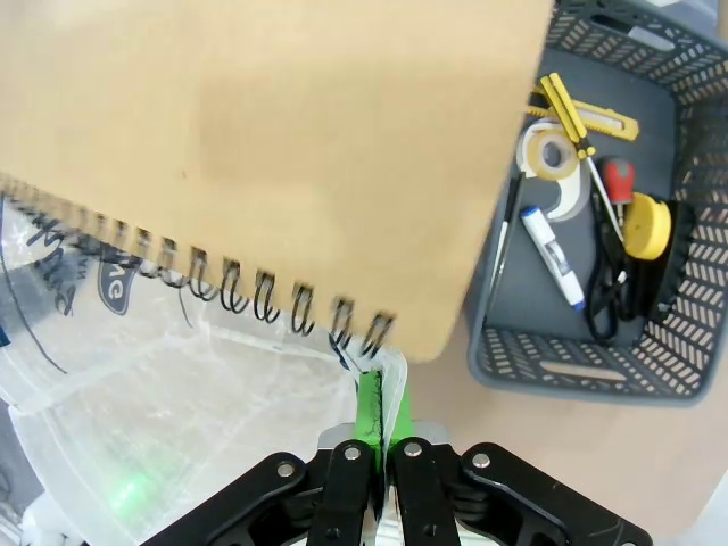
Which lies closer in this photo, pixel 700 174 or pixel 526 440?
pixel 700 174

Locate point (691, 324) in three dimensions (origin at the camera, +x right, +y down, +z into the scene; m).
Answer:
(0.266, 0.036, 0.268)

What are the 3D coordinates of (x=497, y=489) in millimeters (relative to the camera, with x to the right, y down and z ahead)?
(28, 46, 80)

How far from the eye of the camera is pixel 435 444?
101mm

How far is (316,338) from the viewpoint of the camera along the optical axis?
1.287 ft

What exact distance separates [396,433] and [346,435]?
0.014 m

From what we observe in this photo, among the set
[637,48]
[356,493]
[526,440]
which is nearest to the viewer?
[356,493]

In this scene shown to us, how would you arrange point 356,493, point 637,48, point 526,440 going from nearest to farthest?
point 356,493 → point 637,48 → point 526,440

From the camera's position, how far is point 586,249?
0.348m

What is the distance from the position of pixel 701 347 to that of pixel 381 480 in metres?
0.301

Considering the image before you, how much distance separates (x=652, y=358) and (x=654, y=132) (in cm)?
21.5

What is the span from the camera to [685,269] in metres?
0.286

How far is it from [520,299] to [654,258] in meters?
0.131

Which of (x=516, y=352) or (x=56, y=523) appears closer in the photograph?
(x=516, y=352)

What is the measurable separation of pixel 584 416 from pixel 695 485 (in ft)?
0.770

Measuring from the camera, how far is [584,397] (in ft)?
0.828

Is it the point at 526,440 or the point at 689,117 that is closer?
the point at 689,117

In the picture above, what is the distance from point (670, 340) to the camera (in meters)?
0.291

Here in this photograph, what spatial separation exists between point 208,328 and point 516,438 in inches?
13.36

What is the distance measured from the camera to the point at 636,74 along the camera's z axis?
0.306 meters

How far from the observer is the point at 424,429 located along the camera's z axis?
10.7 centimetres

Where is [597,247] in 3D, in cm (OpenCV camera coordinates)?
(21.3, -3.2, 34.5)

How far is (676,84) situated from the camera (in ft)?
0.927
